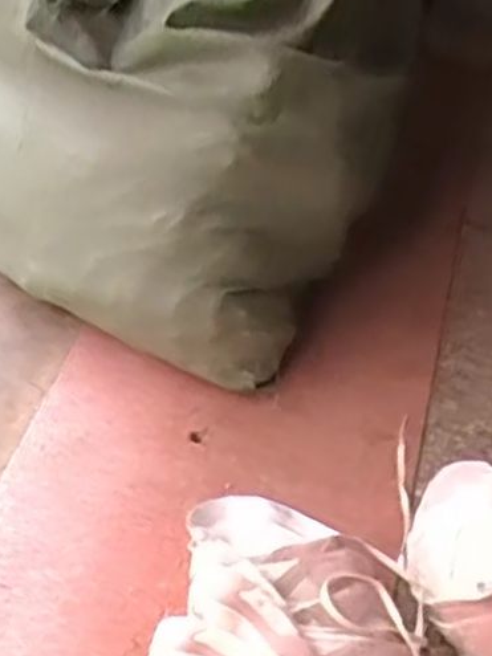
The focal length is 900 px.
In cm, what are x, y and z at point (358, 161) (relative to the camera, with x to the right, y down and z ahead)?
(15.5, -23.0, 129.5)

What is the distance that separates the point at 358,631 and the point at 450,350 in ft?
2.007

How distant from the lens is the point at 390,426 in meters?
1.238

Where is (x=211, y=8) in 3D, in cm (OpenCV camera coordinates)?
(-4.3, -37.9, 111.2)

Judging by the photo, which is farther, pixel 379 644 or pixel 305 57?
pixel 305 57

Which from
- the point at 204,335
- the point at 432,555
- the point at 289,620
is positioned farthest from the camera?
the point at 204,335

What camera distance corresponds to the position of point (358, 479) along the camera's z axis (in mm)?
1187

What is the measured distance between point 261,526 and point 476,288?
1.975ft

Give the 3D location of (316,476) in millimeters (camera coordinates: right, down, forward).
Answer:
(92, 194, 1178)

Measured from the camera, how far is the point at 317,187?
1227 millimetres

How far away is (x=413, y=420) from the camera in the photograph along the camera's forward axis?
1.248 metres

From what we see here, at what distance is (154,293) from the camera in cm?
118.1

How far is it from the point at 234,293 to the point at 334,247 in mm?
190

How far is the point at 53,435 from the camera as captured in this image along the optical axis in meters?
1.207

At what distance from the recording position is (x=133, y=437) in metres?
1.208

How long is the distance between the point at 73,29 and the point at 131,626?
29.23 inches

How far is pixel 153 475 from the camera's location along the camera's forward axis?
116.0 centimetres

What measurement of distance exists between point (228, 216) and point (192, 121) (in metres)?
0.127

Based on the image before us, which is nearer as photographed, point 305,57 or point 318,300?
point 305,57

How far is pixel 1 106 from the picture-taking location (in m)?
1.218

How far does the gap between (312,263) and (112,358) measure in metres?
0.318

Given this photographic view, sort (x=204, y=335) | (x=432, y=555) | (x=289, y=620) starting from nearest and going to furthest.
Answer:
(x=289, y=620)
(x=432, y=555)
(x=204, y=335)
